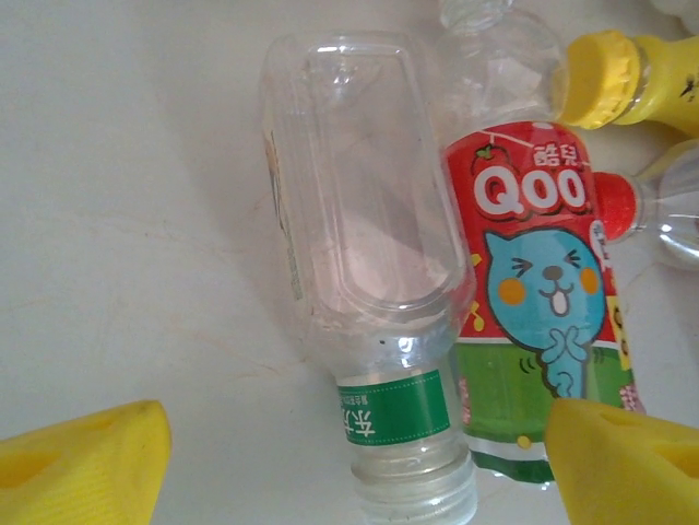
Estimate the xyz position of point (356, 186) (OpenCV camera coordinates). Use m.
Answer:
(0.002, -0.024, 0.137)

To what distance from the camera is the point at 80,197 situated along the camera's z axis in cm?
16.1

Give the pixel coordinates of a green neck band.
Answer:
(395, 409)

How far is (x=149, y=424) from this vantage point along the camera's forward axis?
87 millimetres

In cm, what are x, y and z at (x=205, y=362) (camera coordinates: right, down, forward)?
(-5.4, 3.8, 16.1)

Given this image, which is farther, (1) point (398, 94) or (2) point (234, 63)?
(2) point (234, 63)

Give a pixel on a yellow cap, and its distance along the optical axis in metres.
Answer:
[634,77], 0.194 metres

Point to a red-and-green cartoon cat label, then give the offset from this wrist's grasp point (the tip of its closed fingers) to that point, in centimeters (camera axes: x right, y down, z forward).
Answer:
(541, 317), offset (6.1, -1.7, 4.7)

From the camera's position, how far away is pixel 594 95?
200 millimetres

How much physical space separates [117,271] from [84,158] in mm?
46

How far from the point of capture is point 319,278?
13.1cm

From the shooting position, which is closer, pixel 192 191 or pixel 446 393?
pixel 446 393

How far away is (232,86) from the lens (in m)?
0.184

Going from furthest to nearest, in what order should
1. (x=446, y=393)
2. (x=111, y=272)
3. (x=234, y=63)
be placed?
(x=234, y=63), (x=111, y=272), (x=446, y=393)

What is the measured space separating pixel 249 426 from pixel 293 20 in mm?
178

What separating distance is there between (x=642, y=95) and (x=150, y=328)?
239 mm

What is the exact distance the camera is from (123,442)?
7.8 cm

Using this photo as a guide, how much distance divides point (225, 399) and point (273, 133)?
9.8 centimetres

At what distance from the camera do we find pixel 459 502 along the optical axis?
13.3cm

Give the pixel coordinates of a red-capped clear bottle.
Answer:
(655,213)

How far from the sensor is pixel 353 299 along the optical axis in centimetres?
13.0
